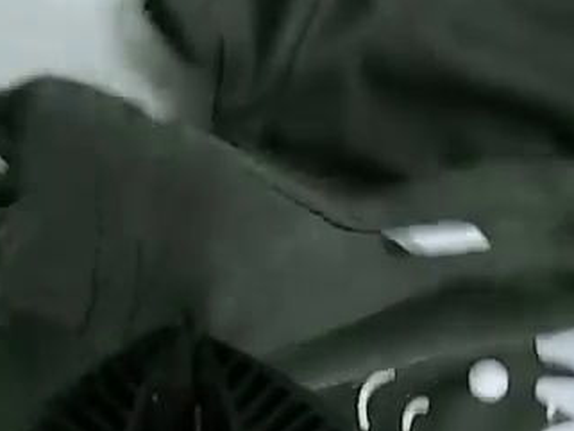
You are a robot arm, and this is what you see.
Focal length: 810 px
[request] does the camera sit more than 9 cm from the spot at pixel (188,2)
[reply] Yes
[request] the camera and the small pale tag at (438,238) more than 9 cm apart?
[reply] Yes
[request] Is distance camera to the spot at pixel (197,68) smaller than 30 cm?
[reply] Yes
